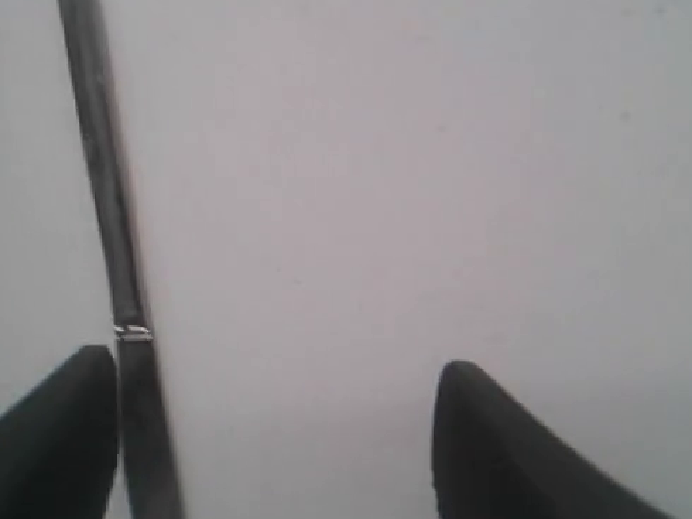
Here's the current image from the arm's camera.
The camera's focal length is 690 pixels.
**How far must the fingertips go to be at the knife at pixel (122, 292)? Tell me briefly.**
The distance separating the knife at pixel (122, 292) from the fingertips is 4.6 in.

